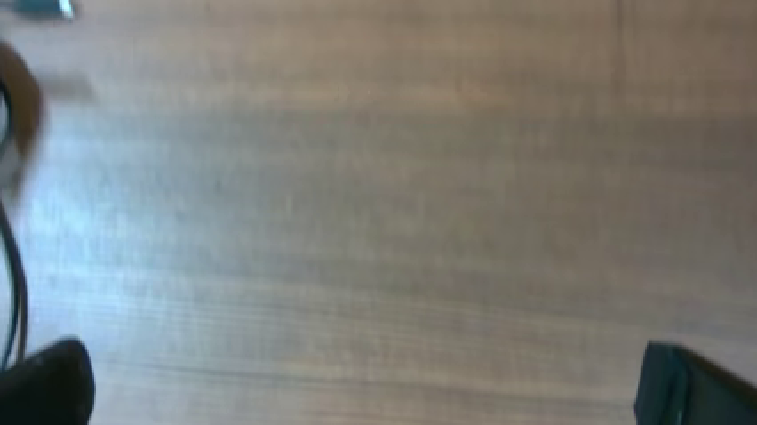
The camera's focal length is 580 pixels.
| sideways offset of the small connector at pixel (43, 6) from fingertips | left 7in |
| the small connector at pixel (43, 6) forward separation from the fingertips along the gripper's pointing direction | 10in |
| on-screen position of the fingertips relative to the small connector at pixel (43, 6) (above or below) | below |
